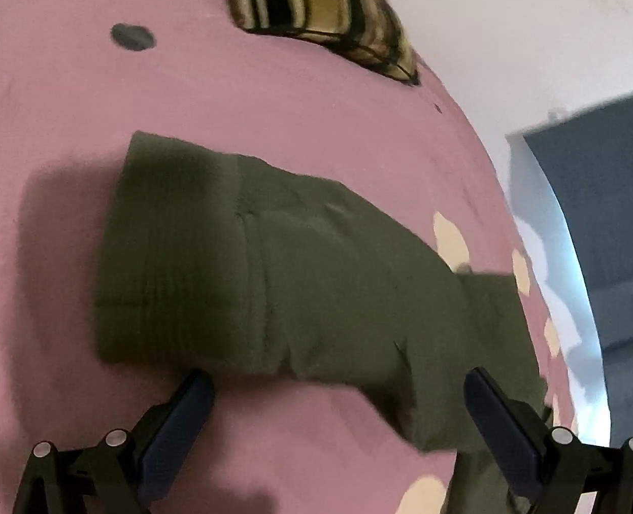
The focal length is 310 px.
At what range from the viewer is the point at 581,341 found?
2.436 ft

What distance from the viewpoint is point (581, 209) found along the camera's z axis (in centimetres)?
58.9

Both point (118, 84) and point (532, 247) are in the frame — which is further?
point (532, 247)

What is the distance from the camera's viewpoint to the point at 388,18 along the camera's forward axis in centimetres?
34.1

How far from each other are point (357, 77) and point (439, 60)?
25.84 inches

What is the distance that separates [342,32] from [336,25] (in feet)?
0.052

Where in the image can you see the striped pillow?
(316,0)

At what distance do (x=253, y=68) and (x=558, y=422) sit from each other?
0.907 meters

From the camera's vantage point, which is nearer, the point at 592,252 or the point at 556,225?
the point at 592,252

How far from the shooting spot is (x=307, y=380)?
0.134 meters

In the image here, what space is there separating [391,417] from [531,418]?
11.2cm

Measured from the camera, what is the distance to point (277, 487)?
10.4cm

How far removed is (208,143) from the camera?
15.1 centimetres

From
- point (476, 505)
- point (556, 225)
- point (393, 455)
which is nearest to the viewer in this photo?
point (393, 455)

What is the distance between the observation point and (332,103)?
26.1cm

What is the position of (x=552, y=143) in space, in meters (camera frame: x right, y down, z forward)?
(0.628, -0.330, 0.627)

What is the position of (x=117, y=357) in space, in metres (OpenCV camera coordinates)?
(-0.070, 0.033, 0.087)

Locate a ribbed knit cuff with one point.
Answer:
(169,259)

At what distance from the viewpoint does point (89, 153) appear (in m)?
0.104
